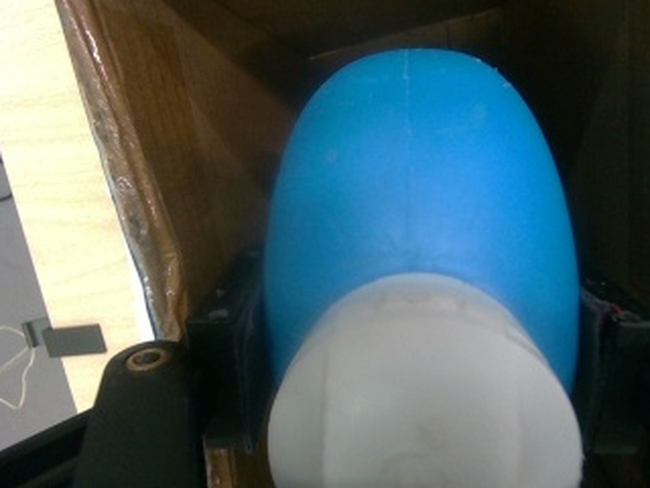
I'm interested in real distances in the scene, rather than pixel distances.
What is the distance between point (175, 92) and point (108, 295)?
250 mm

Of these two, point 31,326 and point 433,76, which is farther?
point 31,326

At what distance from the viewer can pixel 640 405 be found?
0.067 m

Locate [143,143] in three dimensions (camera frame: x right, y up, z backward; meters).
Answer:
(-0.032, 0.018, -0.081)

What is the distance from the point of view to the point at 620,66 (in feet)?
0.279

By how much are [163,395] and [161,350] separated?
0.010 metres

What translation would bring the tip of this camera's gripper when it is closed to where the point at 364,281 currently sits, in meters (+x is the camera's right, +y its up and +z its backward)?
(-0.012, 0.002, 0.043)

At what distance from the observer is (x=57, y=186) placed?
0.296 m

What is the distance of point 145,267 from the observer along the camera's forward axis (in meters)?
0.072

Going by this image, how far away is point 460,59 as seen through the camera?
3.17 inches

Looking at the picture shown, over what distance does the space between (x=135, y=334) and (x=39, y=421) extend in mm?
1188

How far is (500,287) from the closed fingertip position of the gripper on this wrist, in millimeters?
45

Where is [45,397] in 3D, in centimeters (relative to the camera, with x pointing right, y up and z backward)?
(-72.5, -40.0, -120.3)

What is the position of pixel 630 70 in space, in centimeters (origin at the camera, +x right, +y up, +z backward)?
(6.0, 3.4, -8.1)

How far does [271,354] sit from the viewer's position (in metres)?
0.081

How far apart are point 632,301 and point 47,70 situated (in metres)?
0.323

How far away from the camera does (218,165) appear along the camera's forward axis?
0.107m

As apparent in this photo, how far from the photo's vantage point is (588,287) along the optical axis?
0.252ft

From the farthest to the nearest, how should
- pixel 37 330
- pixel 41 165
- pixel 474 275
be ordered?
1. pixel 37 330
2. pixel 41 165
3. pixel 474 275

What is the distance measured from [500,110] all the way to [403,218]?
0.028 metres

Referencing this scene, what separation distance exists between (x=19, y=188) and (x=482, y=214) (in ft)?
1.066

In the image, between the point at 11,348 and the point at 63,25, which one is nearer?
the point at 63,25

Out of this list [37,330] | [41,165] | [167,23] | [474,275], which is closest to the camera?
[474,275]

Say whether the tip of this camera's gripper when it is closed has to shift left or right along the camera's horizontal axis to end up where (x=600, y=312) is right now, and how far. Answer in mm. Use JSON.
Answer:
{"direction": "right", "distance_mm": 27}

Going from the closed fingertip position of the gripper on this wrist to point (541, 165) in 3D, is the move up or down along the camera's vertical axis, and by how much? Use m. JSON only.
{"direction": "up", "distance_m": 0.022}

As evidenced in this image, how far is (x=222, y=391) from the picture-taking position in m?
0.073

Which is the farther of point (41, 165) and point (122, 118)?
point (41, 165)
